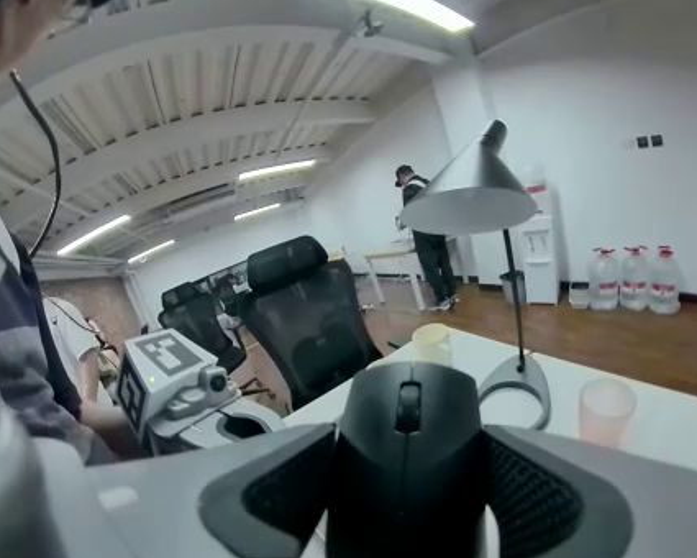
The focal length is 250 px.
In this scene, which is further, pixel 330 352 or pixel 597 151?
pixel 597 151

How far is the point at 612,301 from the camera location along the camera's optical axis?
1308mm

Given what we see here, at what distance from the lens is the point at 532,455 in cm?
5.2

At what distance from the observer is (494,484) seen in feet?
0.22

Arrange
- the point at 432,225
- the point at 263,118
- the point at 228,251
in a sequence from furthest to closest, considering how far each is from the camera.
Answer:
1. the point at 228,251
2. the point at 263,118
3. the point at 432,225

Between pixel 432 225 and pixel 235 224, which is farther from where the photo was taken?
pixel 235 224

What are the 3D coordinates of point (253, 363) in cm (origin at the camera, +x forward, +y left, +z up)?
(313.3, 126.5, -105.6)

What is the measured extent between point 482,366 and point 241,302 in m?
0.94

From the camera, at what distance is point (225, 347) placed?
229.2 centimetres

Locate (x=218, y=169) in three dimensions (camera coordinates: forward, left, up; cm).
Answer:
(390.1, 215.3, 176.5)

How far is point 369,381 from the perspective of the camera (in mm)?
106

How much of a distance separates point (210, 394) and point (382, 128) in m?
4.05

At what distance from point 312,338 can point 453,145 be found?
2.59 meters

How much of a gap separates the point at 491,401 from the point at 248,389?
2330 mm

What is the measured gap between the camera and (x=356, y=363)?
1113 millimetres

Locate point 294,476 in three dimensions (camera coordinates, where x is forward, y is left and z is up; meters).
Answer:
(0.073, 0.023, -0.067)

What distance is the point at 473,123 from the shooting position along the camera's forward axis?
7.162 feet

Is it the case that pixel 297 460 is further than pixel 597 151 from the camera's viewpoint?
No

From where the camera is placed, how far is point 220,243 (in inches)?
205.54

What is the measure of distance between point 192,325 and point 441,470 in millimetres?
2506

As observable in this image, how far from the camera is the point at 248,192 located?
504.3 cm

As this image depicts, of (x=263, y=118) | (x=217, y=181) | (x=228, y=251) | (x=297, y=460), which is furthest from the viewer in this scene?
(x=228, y=251)

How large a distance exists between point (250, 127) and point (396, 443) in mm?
3473
